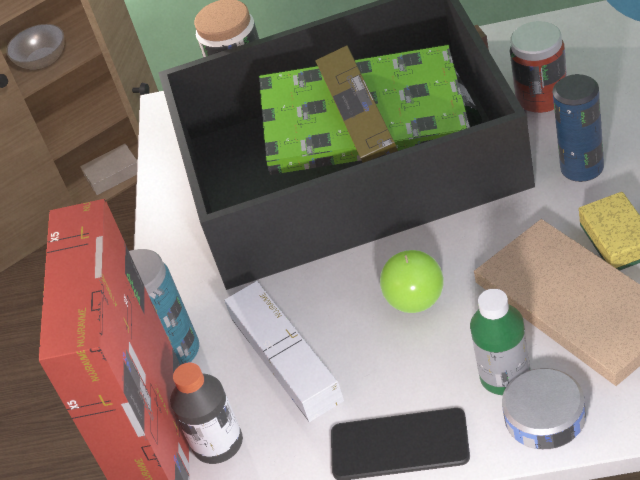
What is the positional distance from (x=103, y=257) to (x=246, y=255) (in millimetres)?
344

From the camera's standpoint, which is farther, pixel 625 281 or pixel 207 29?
pixel 207 29

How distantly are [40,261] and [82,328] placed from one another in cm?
170.7

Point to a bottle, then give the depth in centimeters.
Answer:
(205,415), 139.2 centimeters

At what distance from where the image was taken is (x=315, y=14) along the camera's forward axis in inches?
79.85

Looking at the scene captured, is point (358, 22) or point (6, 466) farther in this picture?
point (6, 466)

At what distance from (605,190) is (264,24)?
2.167 feet

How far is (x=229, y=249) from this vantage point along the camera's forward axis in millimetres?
1581

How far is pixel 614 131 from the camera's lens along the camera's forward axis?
1677 mm

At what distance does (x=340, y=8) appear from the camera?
2023mm

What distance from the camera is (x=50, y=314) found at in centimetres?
123.2

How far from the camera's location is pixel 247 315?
154.1 centimetres

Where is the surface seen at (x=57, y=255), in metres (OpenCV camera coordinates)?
(-0.253, 0.015, 1.284)

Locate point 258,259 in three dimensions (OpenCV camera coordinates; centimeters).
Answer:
(-7.4, 2.3, 160.5)

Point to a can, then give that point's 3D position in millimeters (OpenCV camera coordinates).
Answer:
[578, 127], at (302, -132, 1559)

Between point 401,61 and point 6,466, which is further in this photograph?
point 6,466

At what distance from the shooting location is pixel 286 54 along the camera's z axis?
5.809ft

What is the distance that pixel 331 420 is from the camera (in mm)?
1462

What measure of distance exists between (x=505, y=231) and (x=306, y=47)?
38.4cm
